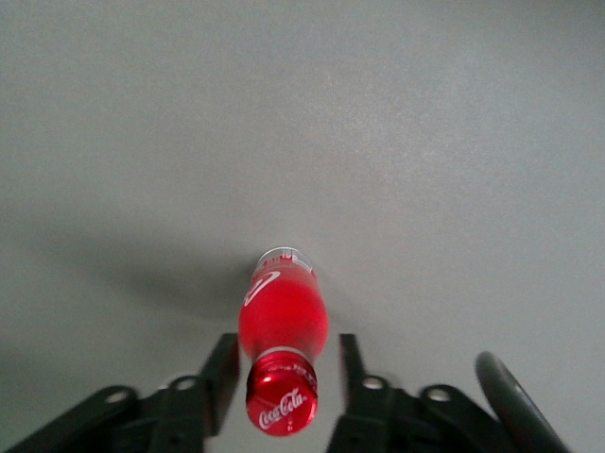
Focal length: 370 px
What's the range from the camera to pixel (76,108), in centimeters?
Answer: 27.9 cm.
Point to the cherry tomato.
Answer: Not found.
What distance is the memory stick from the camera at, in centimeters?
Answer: Not visible.
Give me the range from the camera to pixel (379,392). Answer in centimeters.
Answer: 10.1 cm.
